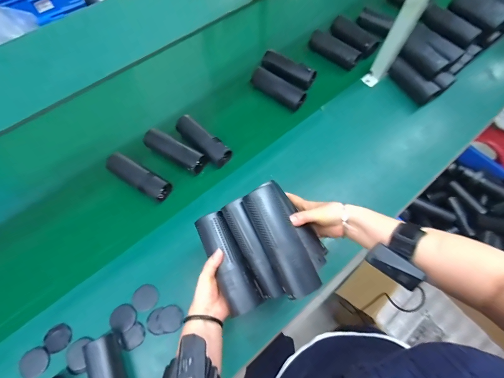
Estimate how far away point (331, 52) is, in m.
0.805
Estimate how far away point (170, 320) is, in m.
0.534
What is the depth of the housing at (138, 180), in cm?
64.0
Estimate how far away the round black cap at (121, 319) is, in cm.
53.2
